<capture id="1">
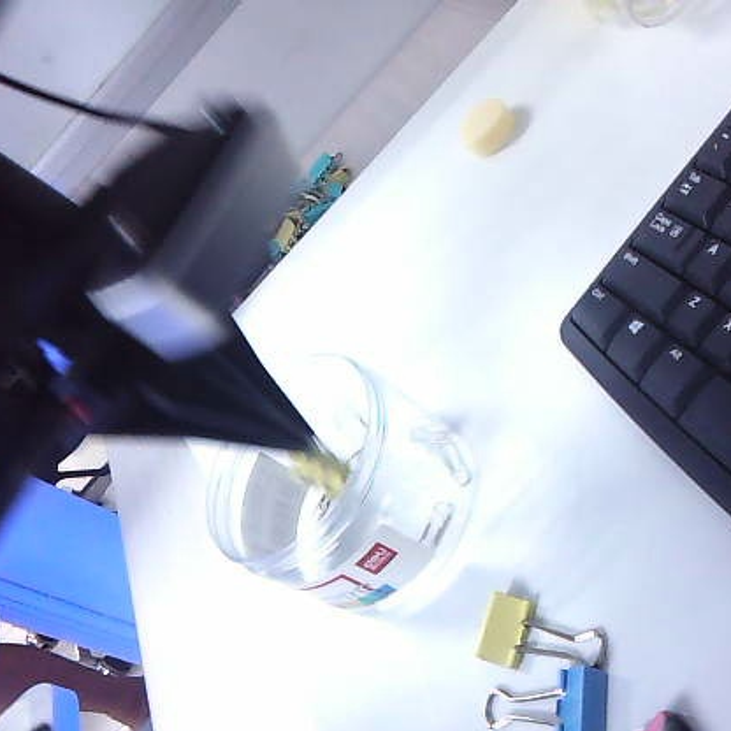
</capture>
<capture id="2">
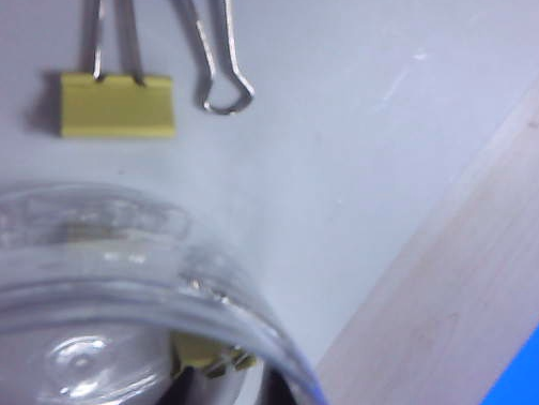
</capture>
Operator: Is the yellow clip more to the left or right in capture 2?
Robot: left
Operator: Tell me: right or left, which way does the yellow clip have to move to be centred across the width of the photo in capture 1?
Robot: left
